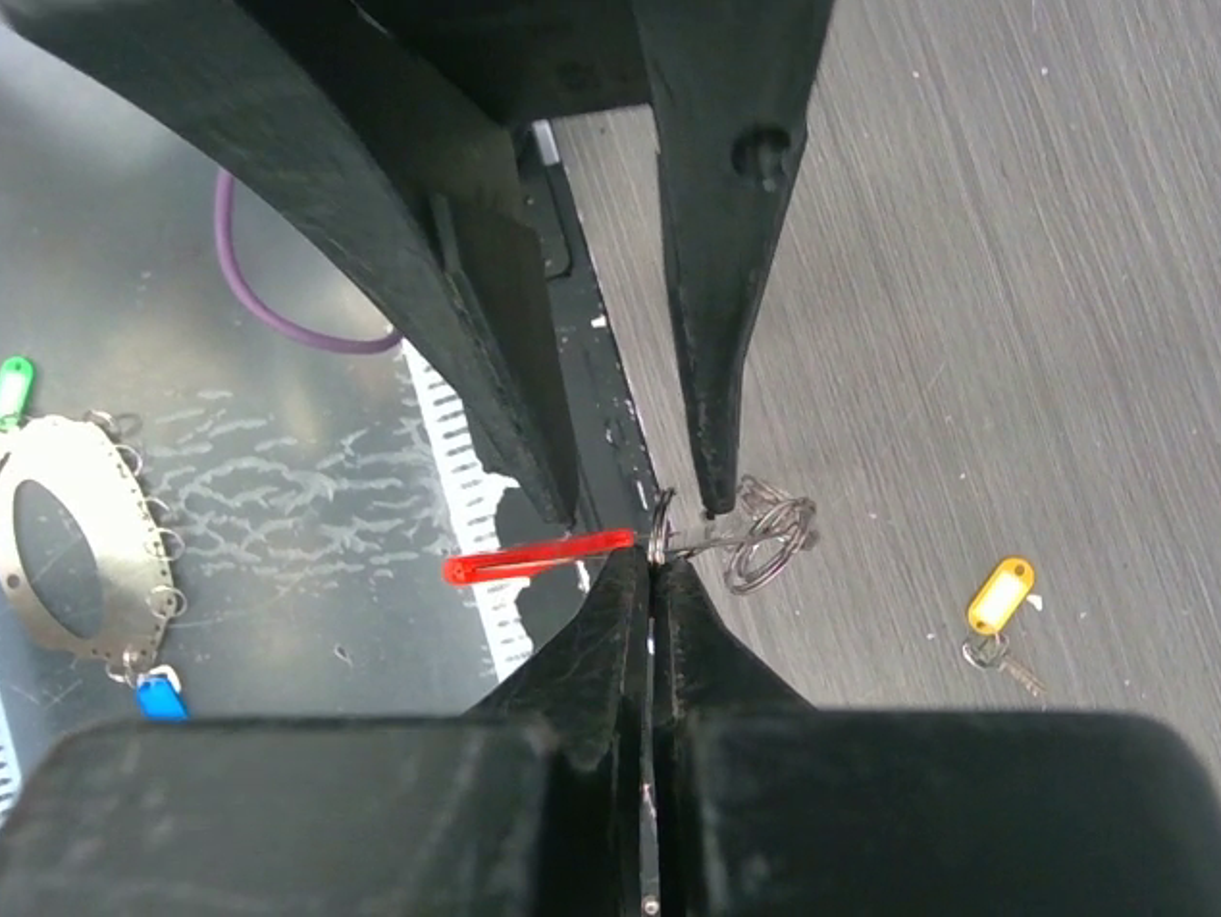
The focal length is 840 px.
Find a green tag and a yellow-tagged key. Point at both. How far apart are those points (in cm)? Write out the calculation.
Green tag: pixel (8, 401), depth ≈ 54.7 cm
Yellow-tagged key: pixel (1000, 598), depth ≈ 47.7 cm
Gap across the image ≈ 64.0 cm
Depth gap = 54.7 − 47.7 = 7.0 cm
Straight-line distance = √(gap across the image² + depth gap²) = √(64.0² + 7.0²) = 64.4 cm
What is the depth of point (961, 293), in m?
0.486
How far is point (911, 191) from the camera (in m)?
0.489
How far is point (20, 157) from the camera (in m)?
0.554
